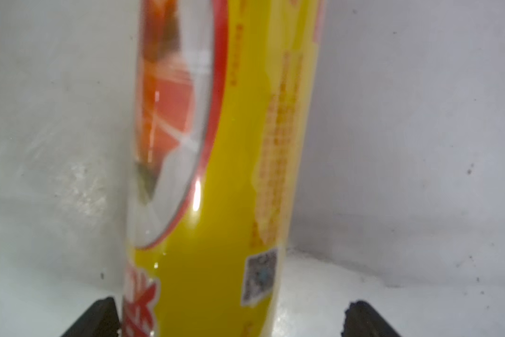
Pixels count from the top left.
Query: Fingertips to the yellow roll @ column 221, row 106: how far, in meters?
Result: The fingertips are 0.07 meters from the yellow roll @ column 221, row 106.
